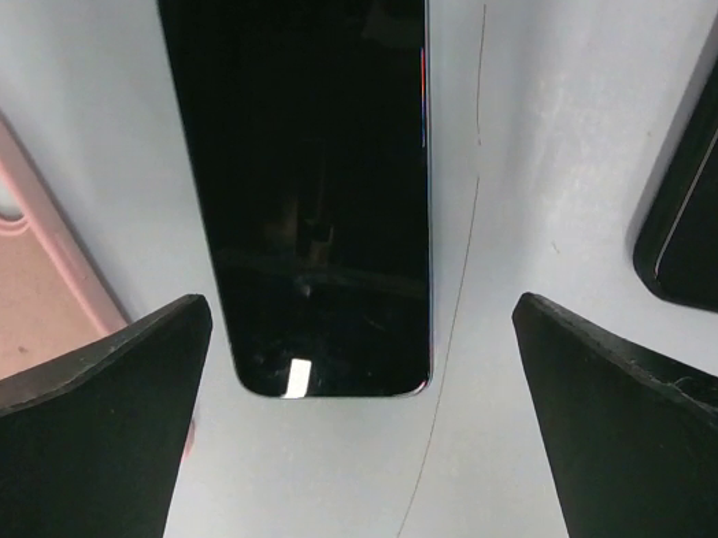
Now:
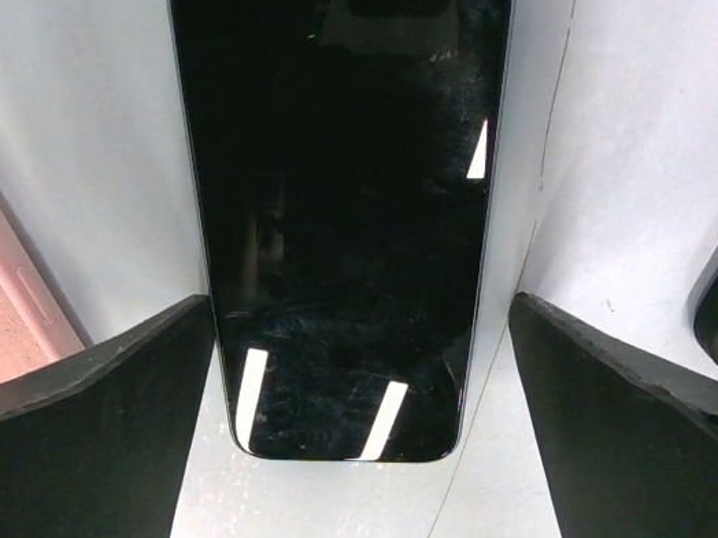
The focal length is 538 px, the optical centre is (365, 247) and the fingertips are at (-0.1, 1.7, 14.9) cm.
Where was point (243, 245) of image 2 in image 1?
[234, 212]
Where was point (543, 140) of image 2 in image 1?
[475, 102]
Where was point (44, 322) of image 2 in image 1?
[79, 279]
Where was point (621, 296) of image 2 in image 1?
[565, 238]
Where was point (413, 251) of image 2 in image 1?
[373, 207]
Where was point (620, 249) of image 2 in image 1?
[557, 194]
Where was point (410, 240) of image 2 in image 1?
[370, 198]
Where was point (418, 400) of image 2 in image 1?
[392, 338]
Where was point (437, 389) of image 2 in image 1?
[408, 327]
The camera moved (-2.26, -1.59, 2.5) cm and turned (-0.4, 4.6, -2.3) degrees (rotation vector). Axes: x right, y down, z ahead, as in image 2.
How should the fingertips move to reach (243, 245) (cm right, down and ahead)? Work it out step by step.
Same point in image 1: (234, 212)
Lens distortion: small
Corrected for the turn = (234, 212) rotated by (0.4, -4.6, 2.3) degrees = (189, 201)
Parallax in x = 189 - 243 = -54 px
Pixels from centre = 189 - 365 = -176 px
Depth = (focal length × move right - pixels from centre × move ahead) / parallax = (538 × (-2.26) - (-176) × 2.5) / (-54) = (-1215.88 - (-440)) / (-54) = -775.88 / (-54) = 14.4 cm
Right of the camera = (x - centre x) × depth / focal length = (243 - 365) × 14.4 / 538 = -3.3 cm
Down from the camera = (y - centre y) × depth / focal length = (245 - 247) × 14.4 / 538 = -0.1 cm
Offset = (right, down, depth) - fingertips = (-3.3, -0.1, 14.4) - (-0.1, 1.7, 14.9) = (-3.2, -1.8, -0.5) cm
Between the fingers? maybe
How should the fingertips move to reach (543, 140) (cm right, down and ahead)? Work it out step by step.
Same point in image 1: (475, 102)
Lens distortion: small
Corrected for the turn = (475, 102) rotated by (0.4, -4.6, 2.3) degrees = (437, 104)
Parallax in x = 437 - 543 = -106 px
Pixels from centre = 437 - 365 = 72 px
Depth = (focal length × move right - pixels from centre × move ahead) / parallax = (538 × (-2.26) - 72 × 2.5) / (-106) = (-1215.88 - 180) / (-106) = -1395.88 / (-106) = 13.2 cm
Right of the camera = (x - centre x) × depth / focal length = (543 - 365) × 13.2 / 538 = 4.4 cm
Down from the camera = (y - centre y) × depth / focal length = (140 - 247) × 13.2 / 538 = -2.6 cm
Offset = (right, down, depth) - fingertips = (4.4, -2.6, 13.2) - (-0.1, 1.7, 14.9) = (4.5, -4.3, -1.7) cm
Between the fingers? no
